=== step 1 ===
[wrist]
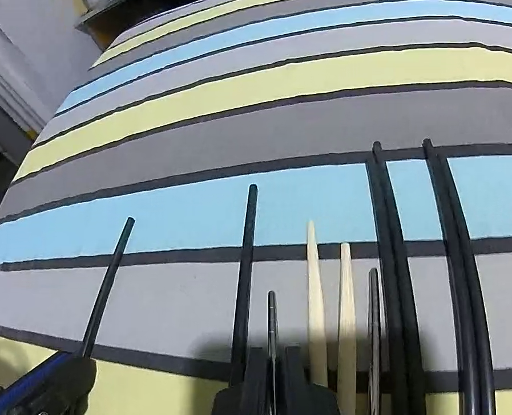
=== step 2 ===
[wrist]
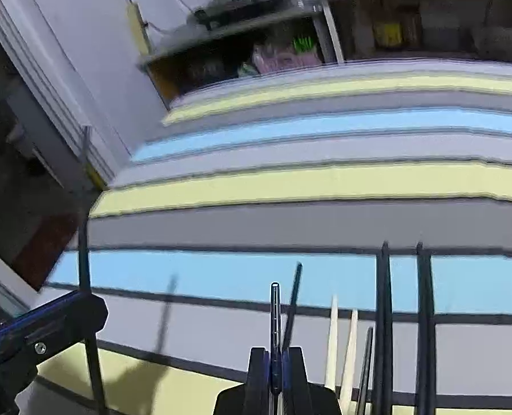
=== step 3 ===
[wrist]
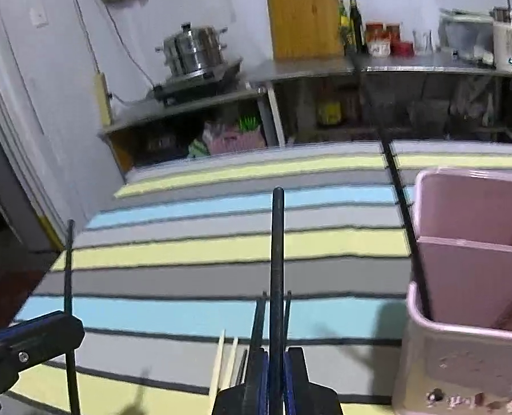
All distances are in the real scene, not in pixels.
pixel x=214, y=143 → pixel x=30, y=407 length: 1.16 m
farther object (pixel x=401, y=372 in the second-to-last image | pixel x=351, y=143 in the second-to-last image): Pixel x=351, y=143 in the second-to-last image
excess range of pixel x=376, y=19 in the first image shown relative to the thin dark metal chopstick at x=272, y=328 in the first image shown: 0.12 m
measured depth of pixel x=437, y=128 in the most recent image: 1.29 m
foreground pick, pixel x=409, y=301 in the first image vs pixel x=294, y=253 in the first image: Pixel x=409, y=301 in the first image
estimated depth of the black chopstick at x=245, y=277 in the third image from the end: 0.14 m
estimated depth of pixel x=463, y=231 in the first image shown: 0.12 m
